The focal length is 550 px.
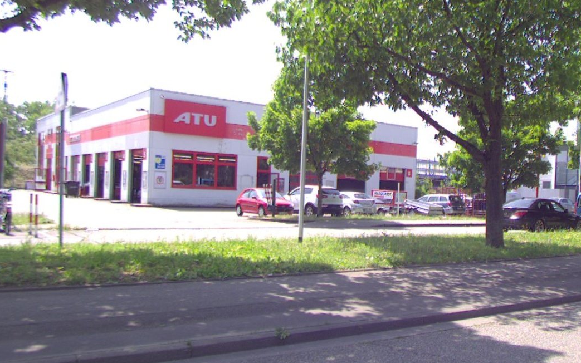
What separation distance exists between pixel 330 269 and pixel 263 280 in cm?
151

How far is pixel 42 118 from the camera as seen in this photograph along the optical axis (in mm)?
66754

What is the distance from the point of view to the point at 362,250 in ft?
39.3

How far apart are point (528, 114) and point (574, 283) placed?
6.24m

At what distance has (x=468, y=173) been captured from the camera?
3314cm

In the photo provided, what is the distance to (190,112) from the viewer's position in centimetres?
3652

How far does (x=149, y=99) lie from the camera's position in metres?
35.5

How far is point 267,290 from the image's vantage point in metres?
8.01

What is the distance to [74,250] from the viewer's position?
33.8 ft

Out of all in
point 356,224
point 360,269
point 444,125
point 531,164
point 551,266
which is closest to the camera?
point 360,269

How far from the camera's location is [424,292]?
27.2 ft

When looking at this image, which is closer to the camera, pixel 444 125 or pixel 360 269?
pixel 360 269

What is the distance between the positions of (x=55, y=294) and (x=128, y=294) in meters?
0.88

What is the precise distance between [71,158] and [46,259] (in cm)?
4802

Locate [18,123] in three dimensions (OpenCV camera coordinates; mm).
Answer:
(-31852, -6511, 71094)

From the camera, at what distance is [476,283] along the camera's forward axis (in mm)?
9057

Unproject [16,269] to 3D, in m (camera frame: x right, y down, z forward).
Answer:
(-3.79, 1.20, 8.33)

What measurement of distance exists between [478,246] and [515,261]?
1709 millimetres

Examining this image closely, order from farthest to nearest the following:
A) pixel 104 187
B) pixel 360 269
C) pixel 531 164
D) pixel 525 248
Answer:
pixel 104 187 → pixel 531 164 → pixel 525 248 → pixel 360 269

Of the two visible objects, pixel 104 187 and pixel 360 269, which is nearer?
pixel 360 269

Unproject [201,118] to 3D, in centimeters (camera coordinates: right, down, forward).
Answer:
(-558, -388, 3687)

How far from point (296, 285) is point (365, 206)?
20.8 meters

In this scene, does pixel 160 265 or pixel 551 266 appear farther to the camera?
pixel 551 266
